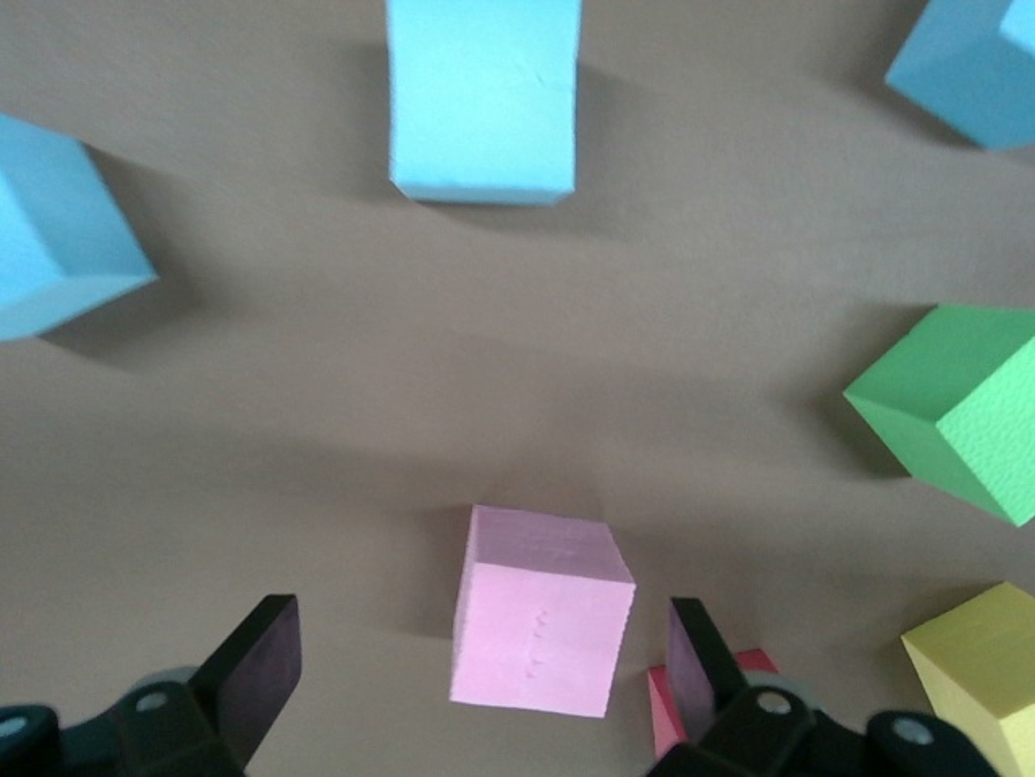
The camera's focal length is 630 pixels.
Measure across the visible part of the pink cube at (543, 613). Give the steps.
Physical size ≈ 8.0 cm
Edge pixels: (528, 710), (558, 517)
Size in pixels = √((558 − 528)² + (710 − 517)²) = 195 px
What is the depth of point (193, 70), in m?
0.24
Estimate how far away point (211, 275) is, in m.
0.26
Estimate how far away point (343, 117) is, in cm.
24.9
